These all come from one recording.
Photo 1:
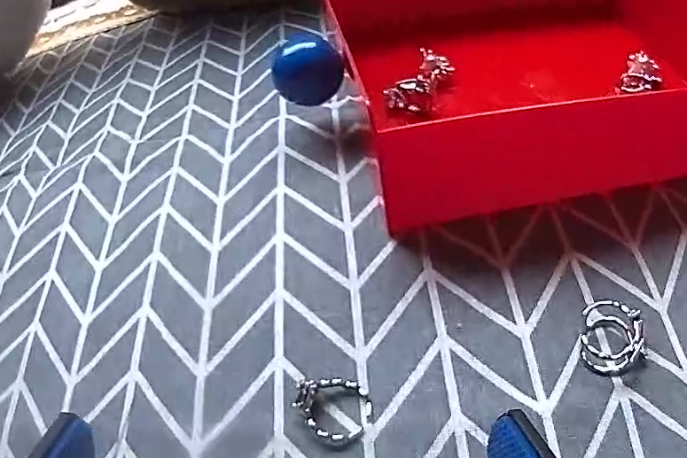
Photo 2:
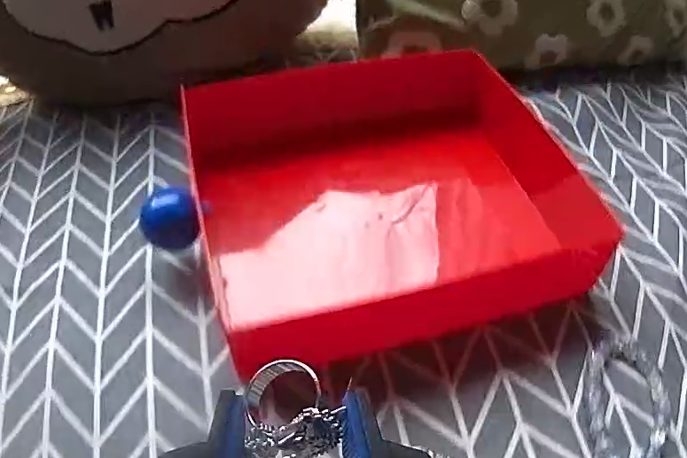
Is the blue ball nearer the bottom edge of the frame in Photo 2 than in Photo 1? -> Yes.
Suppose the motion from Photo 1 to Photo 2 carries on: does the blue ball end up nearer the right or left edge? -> Left.
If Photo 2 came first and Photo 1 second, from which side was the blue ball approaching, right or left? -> Left.
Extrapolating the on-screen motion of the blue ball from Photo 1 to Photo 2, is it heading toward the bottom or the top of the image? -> The bottom.
